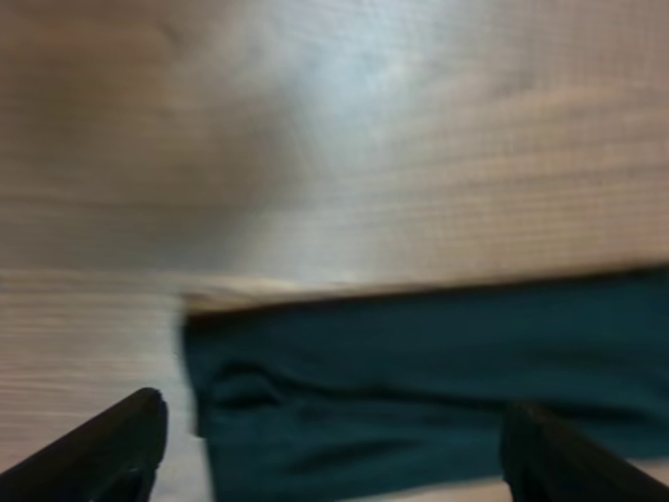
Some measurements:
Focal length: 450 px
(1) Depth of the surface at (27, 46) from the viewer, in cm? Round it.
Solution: The surface at (27, 46) has a depth from the camera of 19cm.
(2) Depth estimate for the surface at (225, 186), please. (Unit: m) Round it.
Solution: Seen from the camera, the surface at (225, 186) lies at a depth of 0.23m.
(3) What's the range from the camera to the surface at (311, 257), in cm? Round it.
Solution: The camera sees the surface at (311, 257) at a depth of 26cm.
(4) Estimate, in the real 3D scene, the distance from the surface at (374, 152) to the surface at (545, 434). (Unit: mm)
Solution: The direct distance between the surface at (374, 152) and the surface at (545, 434) works out to 184mm.
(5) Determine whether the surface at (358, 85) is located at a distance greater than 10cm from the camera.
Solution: Yes
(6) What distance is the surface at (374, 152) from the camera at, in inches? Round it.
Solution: In camera coordinates, the surface at (374, 152) has a depth of 9in.
